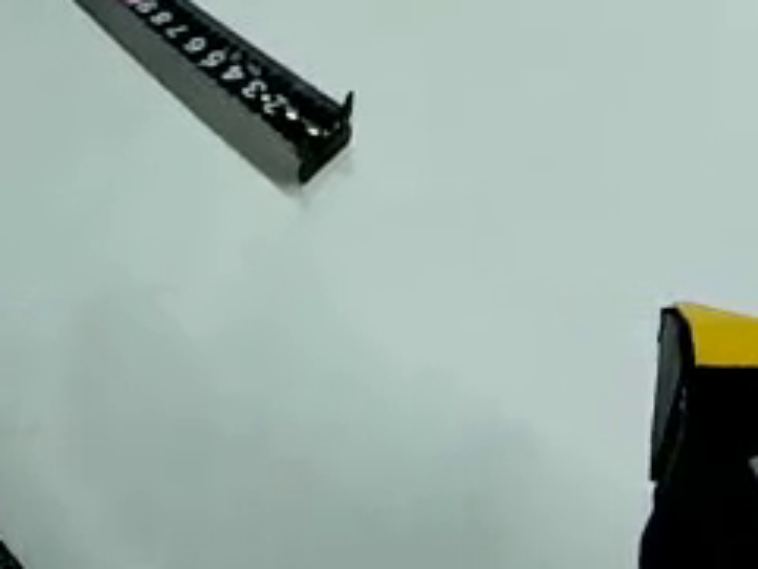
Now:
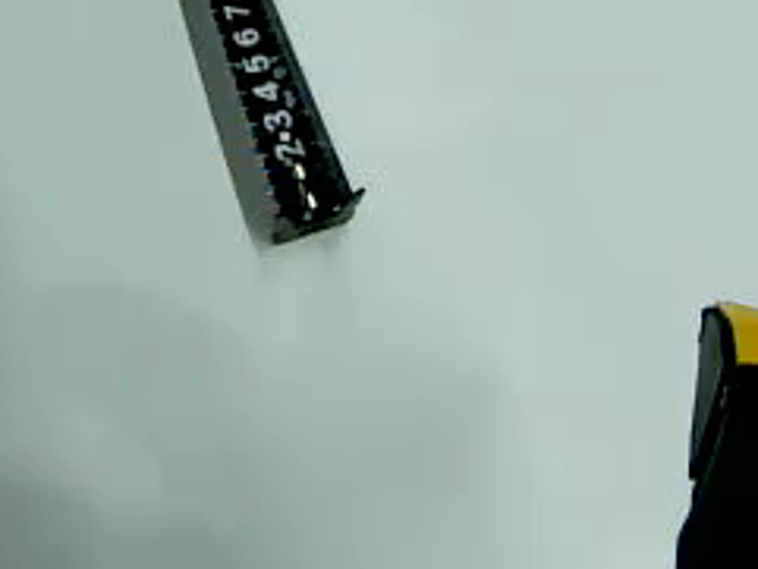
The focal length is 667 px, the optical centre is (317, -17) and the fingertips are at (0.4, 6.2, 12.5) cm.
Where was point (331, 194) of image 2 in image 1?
[326, 117]
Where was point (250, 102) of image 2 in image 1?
[225, 85]
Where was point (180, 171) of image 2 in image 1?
[177, 161]
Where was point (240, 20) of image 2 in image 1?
[183, 35]
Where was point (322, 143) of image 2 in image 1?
[298, 86]
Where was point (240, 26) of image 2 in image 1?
[186, 39]
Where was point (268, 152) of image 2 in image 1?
[260, 112]
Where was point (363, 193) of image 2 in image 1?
[345, 101]
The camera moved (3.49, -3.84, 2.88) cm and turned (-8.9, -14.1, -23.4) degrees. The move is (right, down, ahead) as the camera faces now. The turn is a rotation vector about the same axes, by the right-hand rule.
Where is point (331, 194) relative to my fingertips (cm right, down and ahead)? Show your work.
Match in image 1: (326, 117)
Lens distortion: small
With the camera's turn undone = (326, 117) rotated by (8.9, 14.1, 23.4) degrees = (454, 42)
Disparity in y = 42 - 194 = -152 px
Pixels from centre = 42 - (-17) = 59 px
Depth = (focal length · move down - pixels from centre · move ahead) / disparity = (667 · (-3.84) - 59 · 2.88) / (-152) = (-2561.28 - 169.92) / (-152) = -2731.2 / (-152) = 18.0 cm
Right of the camera ≈ 0.4 cm
Down from the camera ≈ 5.9 cm
From the fingertips = (right, down, depth) - fingertips = (0.4, 5.9, 18.0) - (0.4, 6.2, 12.5) = (0.0, -0.3, 5.5) cm
Between the fingers? no
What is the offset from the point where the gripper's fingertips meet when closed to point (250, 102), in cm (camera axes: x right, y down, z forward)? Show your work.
Match in image 1: (225, 85)
Lens distortion: small
With the camera's turn undone = (225, 85) rotated by (8.9, 14.1, 23.4) degrees = (374, -29)
Disparity in y = -29 - 102 = -131 px
Pixels from centre = -29 - (-17) = -12 px
Depth = (focal length · move down - pixels from centre · move ahead) / disparity = (667 · (-3.84) - (-12) · 2.88) / (-131) = (-2561.28 - (-34.56)) / (-131) = -2526.72 / (-131) = 19.3 cm
Right of the camera = (x - centre x) · depth / focal length = (250 - 317) · 19.3 / 667 = -1.9 cm
Down from the camera = (y - centre y) · depth / focal length = (102 - (-17)) · 19.3 / 667 = 3.4 cm
From the fingertips = (right, down, depth) - fingertips = (-1.9, 3.4, 19.3) - (0.4, 6.2, 12.5) = (-2.3, -2.8, 6.8) cm
Between the fingers? no
